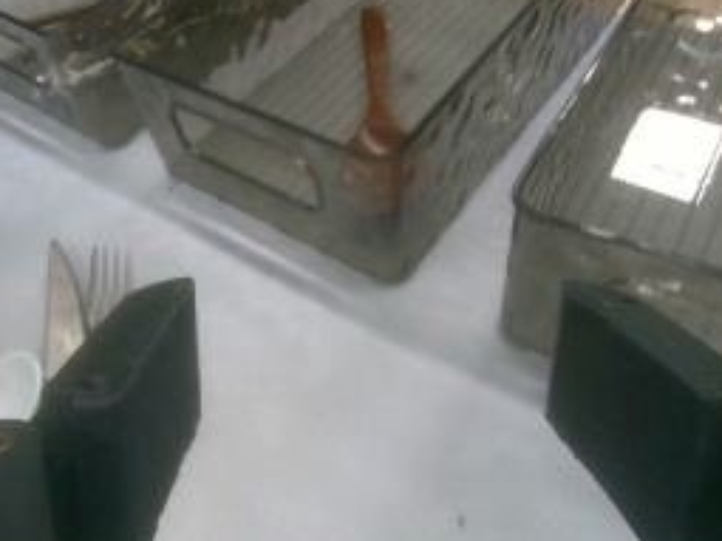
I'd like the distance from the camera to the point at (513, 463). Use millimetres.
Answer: 222 mm
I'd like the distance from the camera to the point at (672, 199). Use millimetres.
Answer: 288 mm
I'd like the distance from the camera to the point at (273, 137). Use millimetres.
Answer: 236 mm
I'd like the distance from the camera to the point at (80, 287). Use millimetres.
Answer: 283 mm
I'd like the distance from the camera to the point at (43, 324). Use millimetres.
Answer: 276 mm
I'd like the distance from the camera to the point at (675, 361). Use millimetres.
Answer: 77 mm
